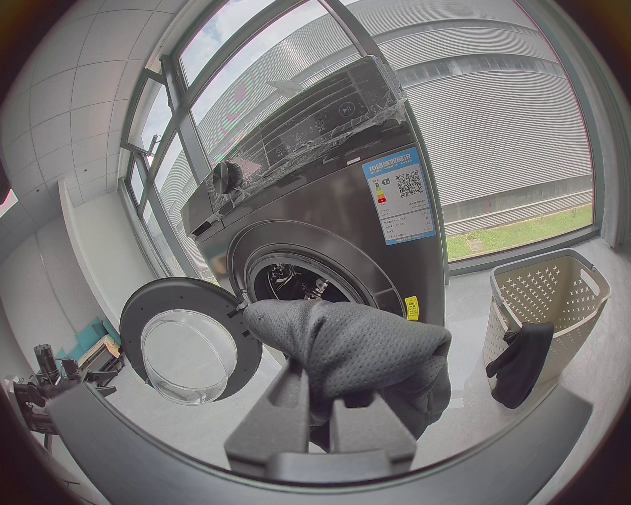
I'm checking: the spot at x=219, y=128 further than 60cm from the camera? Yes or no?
yes

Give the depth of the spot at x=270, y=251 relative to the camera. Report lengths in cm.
34.0cm

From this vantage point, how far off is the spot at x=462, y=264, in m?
0.785m

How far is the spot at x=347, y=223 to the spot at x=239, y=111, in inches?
53.9in

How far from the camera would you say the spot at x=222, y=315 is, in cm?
42.6cm

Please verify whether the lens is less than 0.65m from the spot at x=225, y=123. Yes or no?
no

